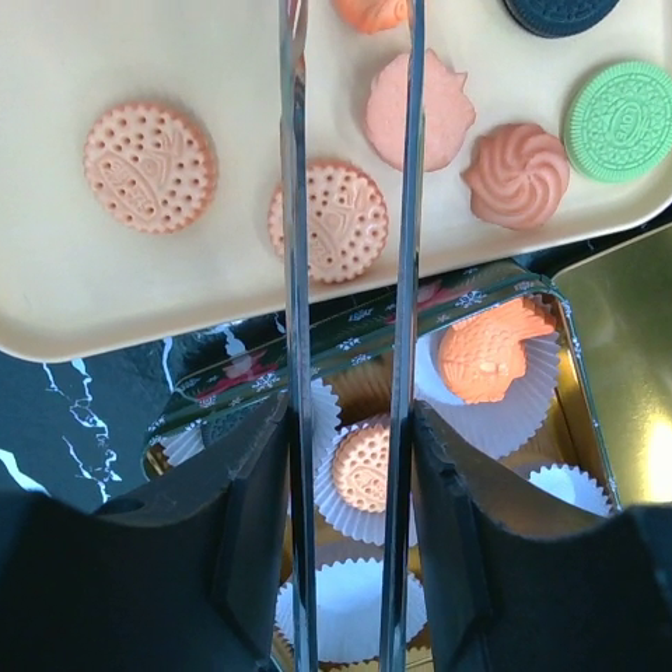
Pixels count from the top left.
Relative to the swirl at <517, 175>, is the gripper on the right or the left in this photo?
left
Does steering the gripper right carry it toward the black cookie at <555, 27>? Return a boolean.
true
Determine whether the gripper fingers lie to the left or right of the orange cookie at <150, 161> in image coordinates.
right
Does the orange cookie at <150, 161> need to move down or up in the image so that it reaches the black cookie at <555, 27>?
up
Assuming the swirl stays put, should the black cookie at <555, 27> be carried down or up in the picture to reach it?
down
